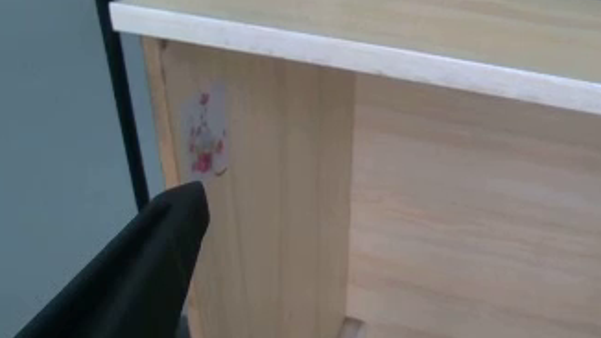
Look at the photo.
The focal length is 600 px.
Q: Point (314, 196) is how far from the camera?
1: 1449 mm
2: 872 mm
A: 2: 872 mm
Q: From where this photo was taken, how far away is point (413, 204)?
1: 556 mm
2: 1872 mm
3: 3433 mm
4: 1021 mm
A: 4: 1021 mm
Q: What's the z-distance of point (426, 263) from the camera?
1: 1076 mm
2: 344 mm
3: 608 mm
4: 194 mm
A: 1: 1076 mm
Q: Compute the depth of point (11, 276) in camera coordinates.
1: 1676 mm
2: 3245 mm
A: 1: 1676 mm
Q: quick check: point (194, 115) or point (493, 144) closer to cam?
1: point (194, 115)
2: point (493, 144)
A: 1: point (194, 115)
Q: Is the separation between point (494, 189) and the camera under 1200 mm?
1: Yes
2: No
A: 1: Yes
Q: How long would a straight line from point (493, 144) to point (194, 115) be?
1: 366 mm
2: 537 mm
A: 2: 537 mm
